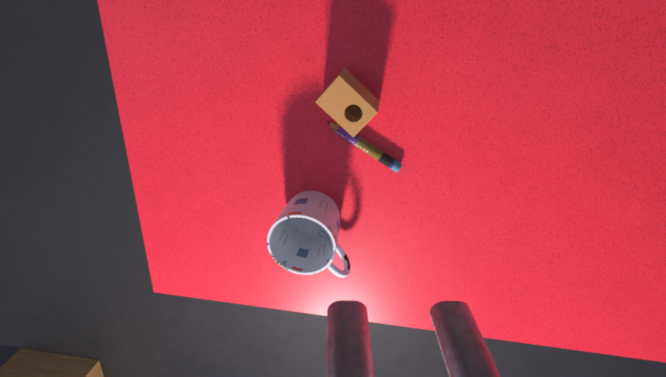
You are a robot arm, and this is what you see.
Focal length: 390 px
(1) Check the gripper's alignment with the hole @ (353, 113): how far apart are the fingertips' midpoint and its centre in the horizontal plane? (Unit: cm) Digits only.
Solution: 4.8
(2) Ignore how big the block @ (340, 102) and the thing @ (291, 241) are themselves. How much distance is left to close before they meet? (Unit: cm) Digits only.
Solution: 10.8
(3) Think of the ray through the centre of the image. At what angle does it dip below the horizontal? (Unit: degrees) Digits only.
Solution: 64
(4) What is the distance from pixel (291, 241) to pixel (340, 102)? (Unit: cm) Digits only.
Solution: 22.5
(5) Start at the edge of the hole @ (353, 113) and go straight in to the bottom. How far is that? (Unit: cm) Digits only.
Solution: 2.9
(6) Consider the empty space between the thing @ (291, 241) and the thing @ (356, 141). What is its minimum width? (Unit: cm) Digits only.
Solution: 8.7
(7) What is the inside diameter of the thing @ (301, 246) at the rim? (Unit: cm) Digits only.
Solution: 8.4
